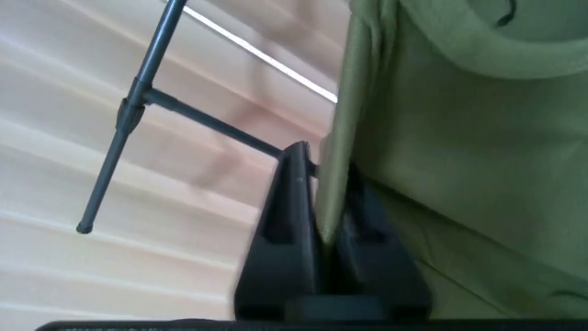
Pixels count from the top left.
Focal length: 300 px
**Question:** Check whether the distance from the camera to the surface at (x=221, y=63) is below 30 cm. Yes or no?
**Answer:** no

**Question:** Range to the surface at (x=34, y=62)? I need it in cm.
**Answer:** 58.2 cm

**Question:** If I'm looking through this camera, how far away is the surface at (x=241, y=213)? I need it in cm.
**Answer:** 92.8 cm

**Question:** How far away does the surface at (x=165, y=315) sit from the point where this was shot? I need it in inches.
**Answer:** 41.4 in

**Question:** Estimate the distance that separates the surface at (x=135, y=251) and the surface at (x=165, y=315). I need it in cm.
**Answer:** 31.6 cm

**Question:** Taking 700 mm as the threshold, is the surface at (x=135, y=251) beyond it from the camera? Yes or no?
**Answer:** yes

